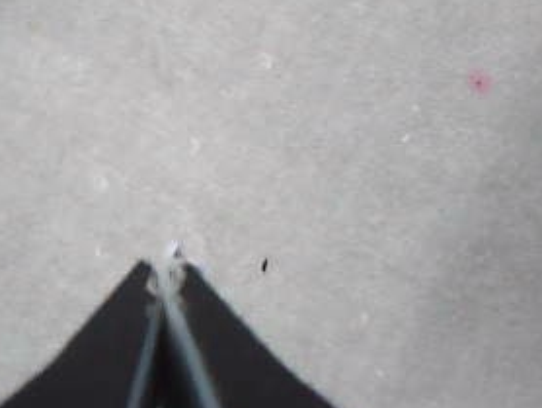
distance camera to the spot at x=279, y=328 (metres): 0.383
the spot at x=463, y=182 distance to camera (metres): 0.407
the spot at x=500, y=219 to the spot at x=277, y=309 straight line (metres): 0.107
the spot at x=277, y=309 z distance from camera (metres): 0.385
depth reading for the spot at x=322, y=90 (metres): 0.410
the spot at x=523, y=149 depth (from camera) (metres): 0.414
the spot at x=500, y=219 depth estimate (metres): 0.405
